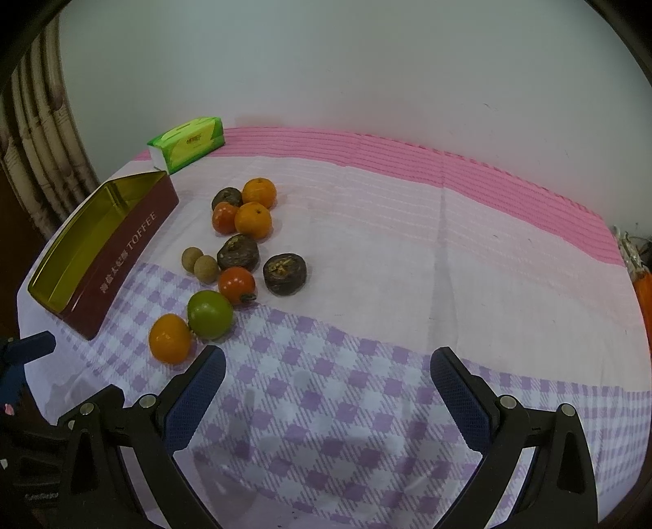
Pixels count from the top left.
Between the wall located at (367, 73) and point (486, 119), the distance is 22.8 centimeters.
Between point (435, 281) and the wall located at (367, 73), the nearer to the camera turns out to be point (435, 281).
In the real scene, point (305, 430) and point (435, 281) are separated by 16.7 centimeters, point to point.
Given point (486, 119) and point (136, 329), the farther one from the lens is point (486, 119).
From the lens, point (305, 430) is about 14.3 centimeters away.
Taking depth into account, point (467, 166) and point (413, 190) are 16.3 centimeters apart.
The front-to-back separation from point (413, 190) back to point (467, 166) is 5.5 centimeters.
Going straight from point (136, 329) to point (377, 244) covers 25.0 centimeters.
